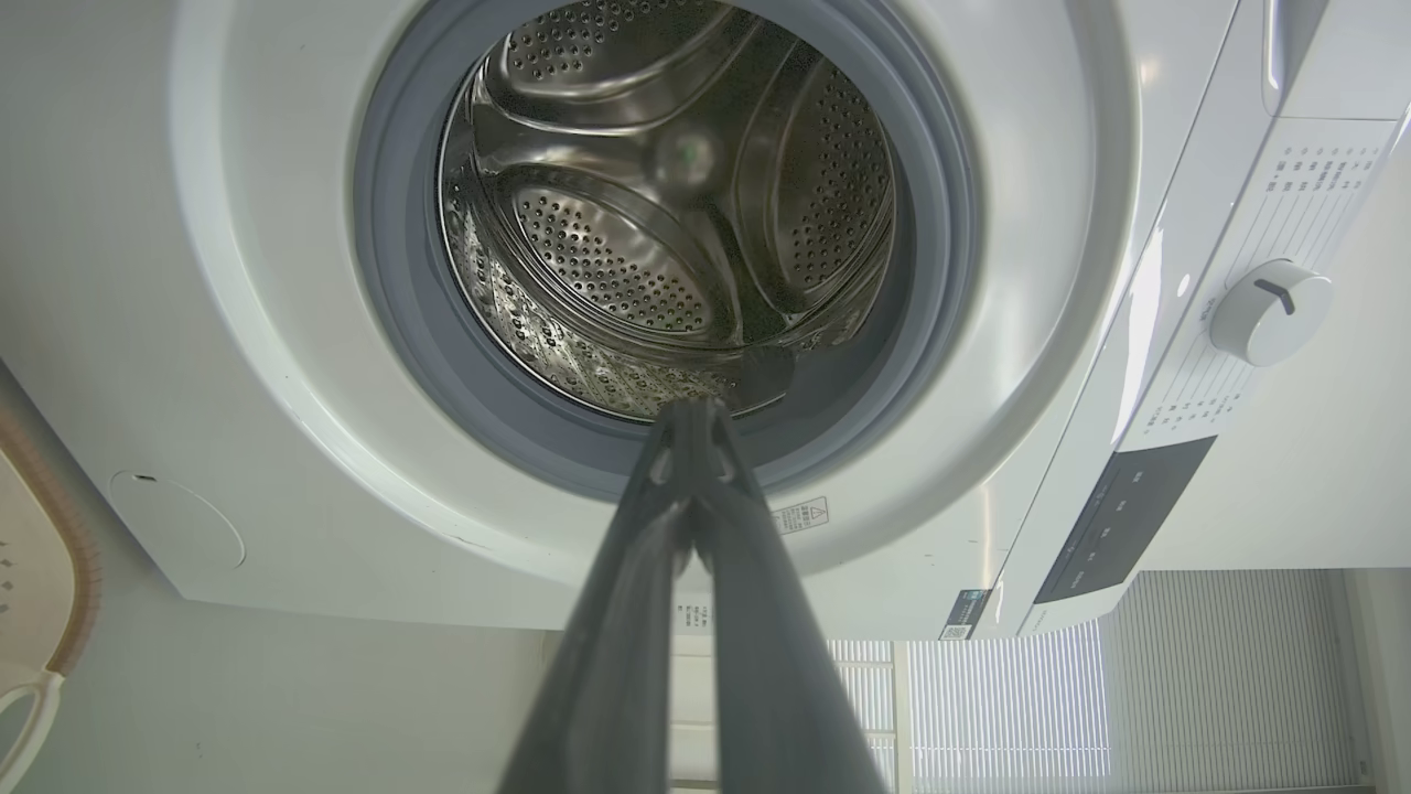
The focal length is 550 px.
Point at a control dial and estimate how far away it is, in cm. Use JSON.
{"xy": [1268, 312], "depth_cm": 27.1}
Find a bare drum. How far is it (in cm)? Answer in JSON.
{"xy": [661, 222], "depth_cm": 68.6}
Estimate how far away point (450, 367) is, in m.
0.35
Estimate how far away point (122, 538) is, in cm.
45.2
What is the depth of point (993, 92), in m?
0.26
